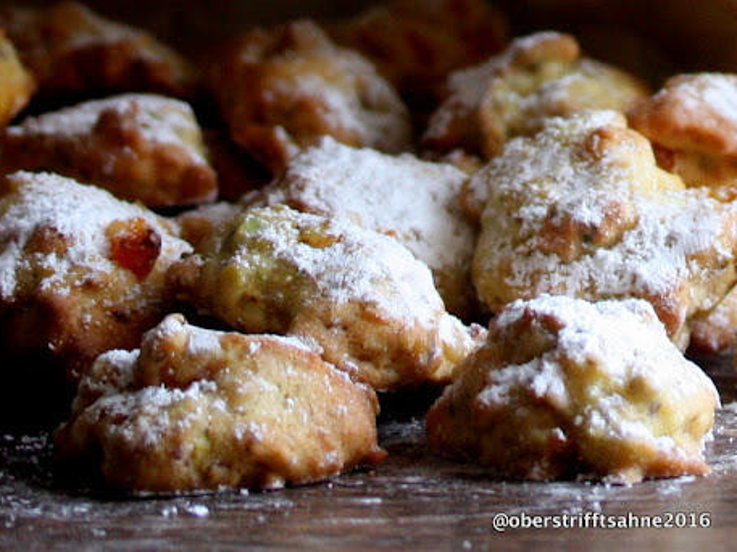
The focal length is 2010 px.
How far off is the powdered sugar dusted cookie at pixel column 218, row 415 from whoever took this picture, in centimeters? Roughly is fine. 29 centimeters
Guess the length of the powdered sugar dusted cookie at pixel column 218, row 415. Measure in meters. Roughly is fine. 0.05 meters
